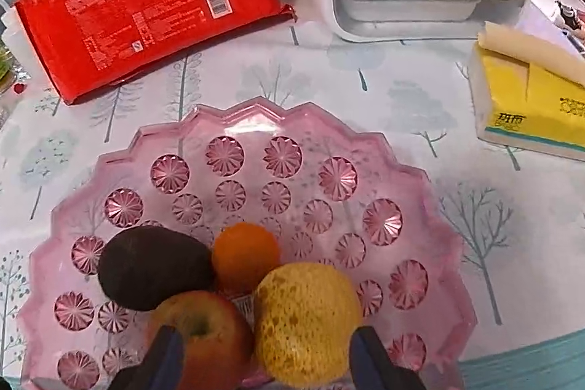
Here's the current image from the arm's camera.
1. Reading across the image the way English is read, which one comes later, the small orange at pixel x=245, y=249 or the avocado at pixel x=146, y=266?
the small orange
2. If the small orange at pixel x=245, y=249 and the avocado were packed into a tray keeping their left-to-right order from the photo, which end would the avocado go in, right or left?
left
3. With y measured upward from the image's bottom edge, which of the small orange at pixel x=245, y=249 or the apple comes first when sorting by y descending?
the small orange
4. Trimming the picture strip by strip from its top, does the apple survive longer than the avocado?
yes
